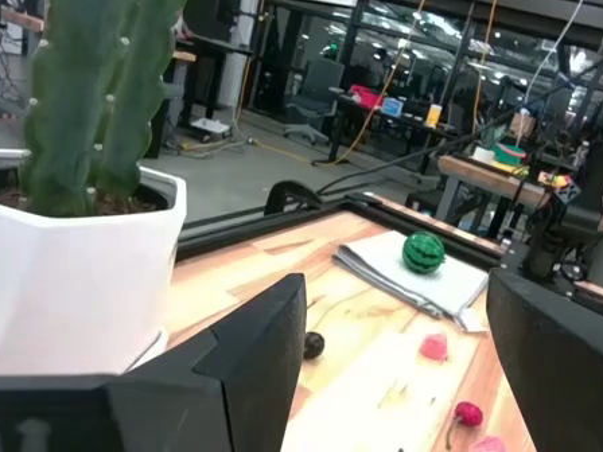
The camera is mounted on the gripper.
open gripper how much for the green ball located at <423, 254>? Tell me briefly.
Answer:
Just about 2.3 inches.
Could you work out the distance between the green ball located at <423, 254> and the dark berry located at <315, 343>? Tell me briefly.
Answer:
Just about 10.5 inches.
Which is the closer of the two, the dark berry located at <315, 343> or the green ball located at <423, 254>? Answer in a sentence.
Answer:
The dark berry is closer.
